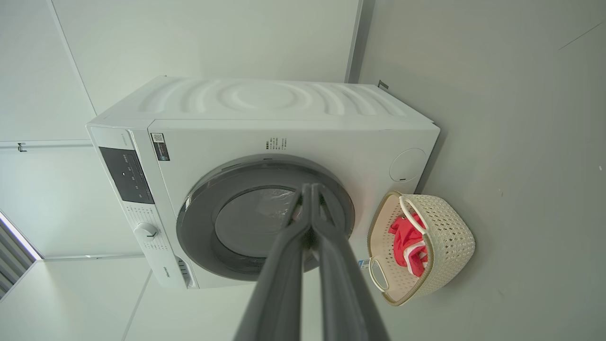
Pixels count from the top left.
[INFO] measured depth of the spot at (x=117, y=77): 82.0 cm.
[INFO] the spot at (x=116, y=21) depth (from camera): 72.8 cm.
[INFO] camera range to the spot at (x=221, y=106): 48.1 cm.
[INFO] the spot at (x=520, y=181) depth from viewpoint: 39.7 cm.
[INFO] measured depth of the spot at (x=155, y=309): 110.9 cm.
